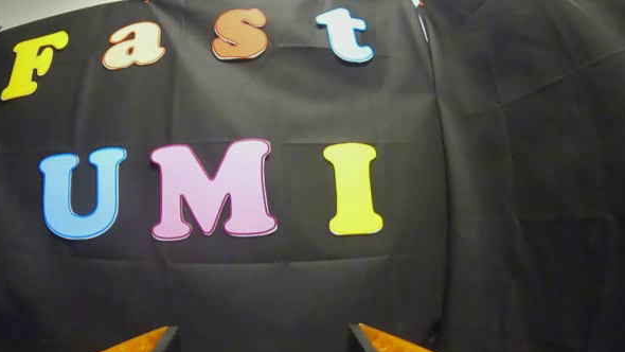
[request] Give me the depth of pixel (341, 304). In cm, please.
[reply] 95.0 centimetres
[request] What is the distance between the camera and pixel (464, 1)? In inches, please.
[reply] 44.3 inches
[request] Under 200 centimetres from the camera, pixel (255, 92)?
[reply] yes
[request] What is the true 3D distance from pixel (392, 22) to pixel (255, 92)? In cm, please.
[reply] 78.4 centimetres
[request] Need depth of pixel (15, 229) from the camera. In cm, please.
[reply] 82.0 centimetres
